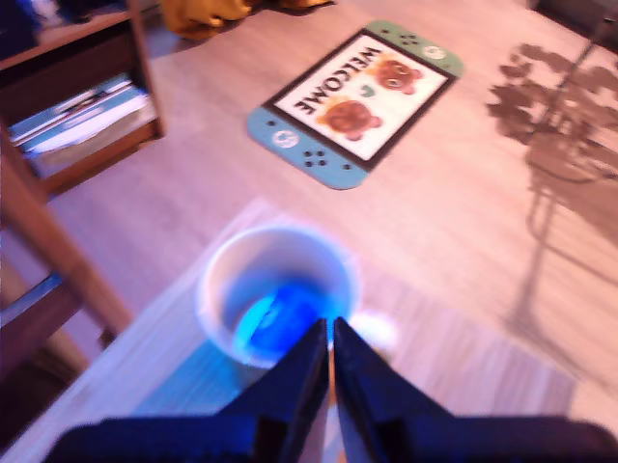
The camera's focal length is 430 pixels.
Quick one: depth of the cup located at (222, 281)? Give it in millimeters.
242 millimeters
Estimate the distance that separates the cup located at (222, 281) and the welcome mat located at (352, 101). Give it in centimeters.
141.1 centimeters
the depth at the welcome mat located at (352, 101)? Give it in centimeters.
154.8 centimeters
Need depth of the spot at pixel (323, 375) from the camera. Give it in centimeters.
10.3 centimeters
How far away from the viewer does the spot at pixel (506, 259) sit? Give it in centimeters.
126.7 centimeters
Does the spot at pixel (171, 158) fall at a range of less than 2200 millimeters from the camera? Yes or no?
yes
